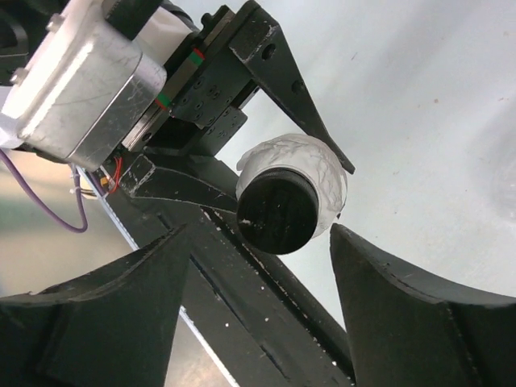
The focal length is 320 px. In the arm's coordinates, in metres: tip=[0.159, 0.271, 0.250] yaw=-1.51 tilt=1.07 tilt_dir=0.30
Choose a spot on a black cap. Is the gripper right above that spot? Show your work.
Black cap: pixel (278, 205)
Going straight down, the gripper lands at: (343, 234)
Offset right in the image ≈ 0.022 m (as if seen from straight overhead; perspective puts the point's pixel left of the landing spot)
Offset up in the image ≈ 0.009 m
Image right, in the arm's axes = (cos(yaw), sin(yaw)) = (cos(-1.51), sin(-1.51)) = (0.061, -0.998)
Image up, in the arm's axes = (-sin(yaw), cos(yaw)) = (0.998, 0.061)
Move = offset right × image right + offset up × image up = 0.022 × (0.061, -0.998) + 0.009 × (0.998, 0.061) = (0.010, -0.021) m
Target = tip + move = (0.159, 0.271) + (0.010, -0.021) = (0.169, 0.250) m
Length of the move = √(0.010² + (-0.021)²) = 0.023 m
Lined up (within 0.02 m)? 0.023 ≥ 0.02, so no
